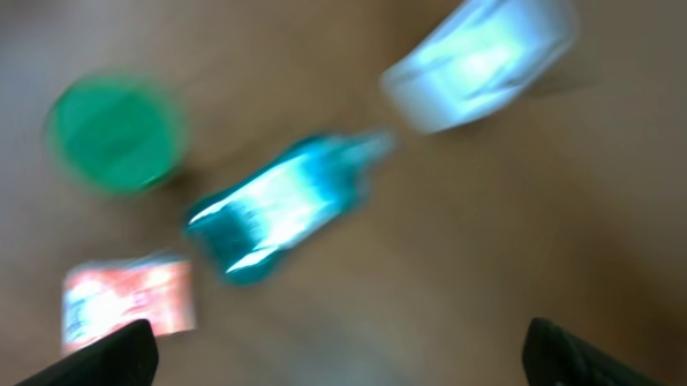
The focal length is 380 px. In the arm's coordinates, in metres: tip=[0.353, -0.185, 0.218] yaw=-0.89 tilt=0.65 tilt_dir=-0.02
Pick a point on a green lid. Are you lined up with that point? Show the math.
Green lid: pixel (112, 125)
Where the gripper would land if it went straight down: (214, 253)
Error right in the picture ~ -0.066 m
Error up in the picture ~ 0.082 m
Picture right, in the arm's axes = (cos(yaw), sin(yaw)) = (cos(-0.89), sin(-0.89)) = (0.629, -0.777)
Picture up, in the arm's axes = (-sin(yaw), cos(yaw)) = (0.777, 0.629)
Move = error right * picture right + error up * picture up = -0.066 * (0.629, -0.777) + 0.082 * (0.777, 0.629) = (0.022, 0.103) m
Goal = tip + move = (0.353, -0.185) + (0.022, 0.103) = (0.375, -0.082) m
Distance to move = sqrt(0.022**2 + 0.103**2) = 0.105 m
Lined up (within 0.02 m)? 0.105 >= 0.02, so no
